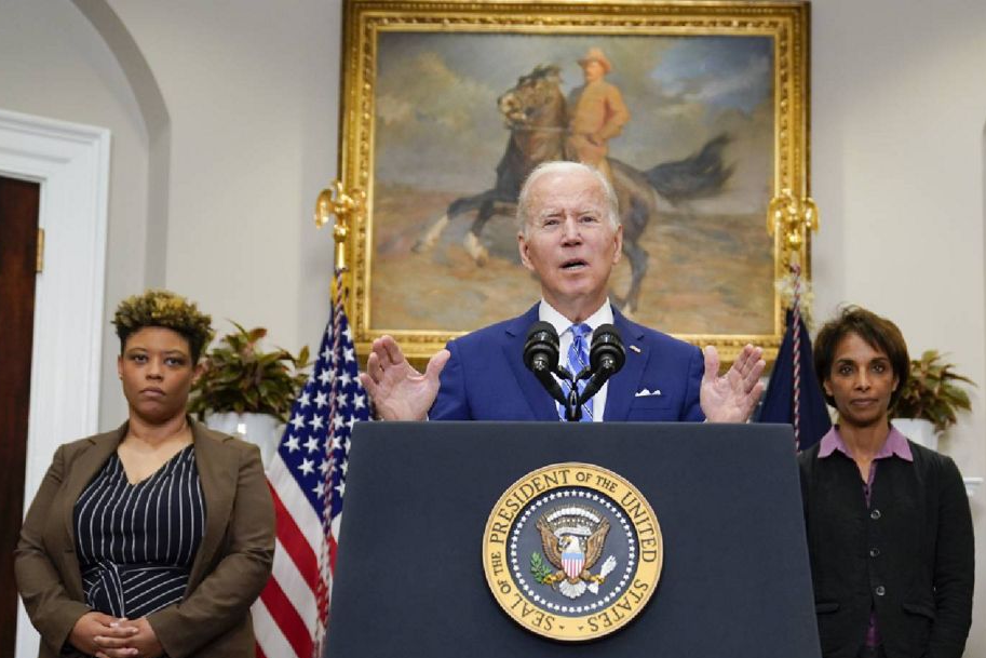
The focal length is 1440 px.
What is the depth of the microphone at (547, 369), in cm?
210.7
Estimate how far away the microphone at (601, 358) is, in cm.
210.5
